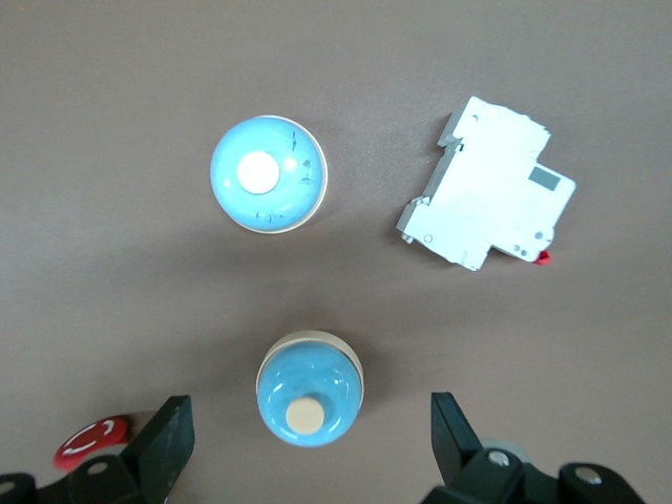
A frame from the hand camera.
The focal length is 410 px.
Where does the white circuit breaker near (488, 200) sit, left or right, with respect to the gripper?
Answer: Right
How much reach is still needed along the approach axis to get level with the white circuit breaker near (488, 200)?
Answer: 4.3 centimetres
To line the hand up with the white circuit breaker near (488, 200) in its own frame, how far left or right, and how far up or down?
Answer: Right 8.5 centimetres, then up 8.1 centimetres
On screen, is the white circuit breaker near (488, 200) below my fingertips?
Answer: No
